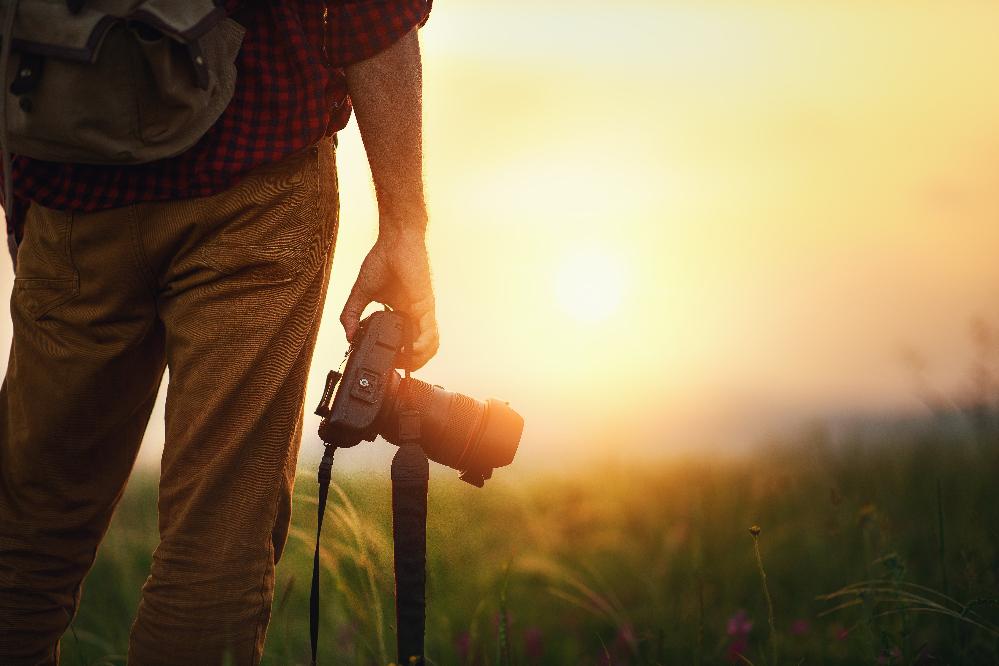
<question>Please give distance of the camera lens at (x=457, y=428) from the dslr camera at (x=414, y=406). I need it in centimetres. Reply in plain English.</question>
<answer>The dslr camera at (x=414, y=406) lies at a distance from the camera lens at (x=457, y=428) of about 4.9 cm.</answer>
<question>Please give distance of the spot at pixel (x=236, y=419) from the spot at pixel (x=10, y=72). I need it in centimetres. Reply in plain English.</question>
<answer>The spot at pixel (x=10, y=72) lies at a distance from the spot at pixel (x=236, y=419) of about 29.3 cm.</answer>
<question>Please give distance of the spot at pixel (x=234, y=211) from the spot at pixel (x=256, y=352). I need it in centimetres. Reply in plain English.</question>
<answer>The spot at pixel (x=256, y=352) lies at a distance from the spot at pixel (x=234, y=211) of about 11.0 cm.</answer>
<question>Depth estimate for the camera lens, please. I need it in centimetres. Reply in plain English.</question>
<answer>The camera lens has a depth from the camera of 81.3 cm.</answer>
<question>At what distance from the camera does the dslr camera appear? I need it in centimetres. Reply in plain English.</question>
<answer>The dslr camera has a depth from the camera of 79.3 cm.</answer>
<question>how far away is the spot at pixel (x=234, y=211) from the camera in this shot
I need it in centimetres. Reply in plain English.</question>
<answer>The range from the camera to the spot at pixel (x=234, y=211) is 66.7 cm.</answer>
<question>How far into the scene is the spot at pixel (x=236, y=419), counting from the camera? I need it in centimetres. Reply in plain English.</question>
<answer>The spot at pixel (x=236, y=419) is at a depth of 67.0 cm.</answer>
